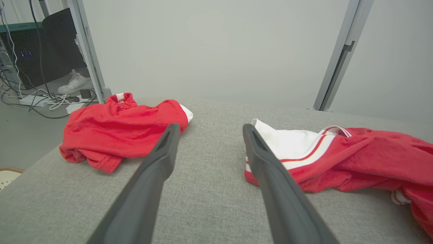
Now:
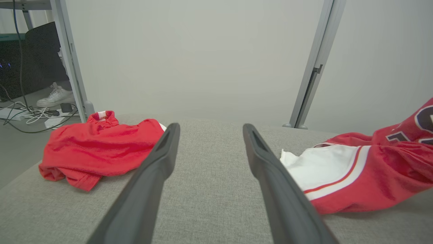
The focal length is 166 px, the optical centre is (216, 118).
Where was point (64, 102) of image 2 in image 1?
[83, 89]
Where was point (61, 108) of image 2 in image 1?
[81, 95]
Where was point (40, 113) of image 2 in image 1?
[61, 99]
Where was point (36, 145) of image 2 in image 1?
[59, 130]
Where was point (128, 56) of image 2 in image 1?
[143, 38]
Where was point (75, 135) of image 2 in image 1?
[94, 115]
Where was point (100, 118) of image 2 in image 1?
[119, 100]
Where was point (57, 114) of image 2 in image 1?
[77, 100]
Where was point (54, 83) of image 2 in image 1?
[73, 70]
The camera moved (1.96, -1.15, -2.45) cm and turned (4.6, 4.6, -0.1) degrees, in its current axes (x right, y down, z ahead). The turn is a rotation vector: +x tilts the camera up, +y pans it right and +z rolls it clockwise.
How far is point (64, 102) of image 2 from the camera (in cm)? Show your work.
Match in image 1: (83, 89)
Lens distortion: too large to triangulate
Depth ≈ 116.1 cm
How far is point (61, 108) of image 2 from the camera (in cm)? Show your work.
Match in image 1: (81, 95)
Lens distortion: too large to triangulate
Depth ≈ 114.2 cm
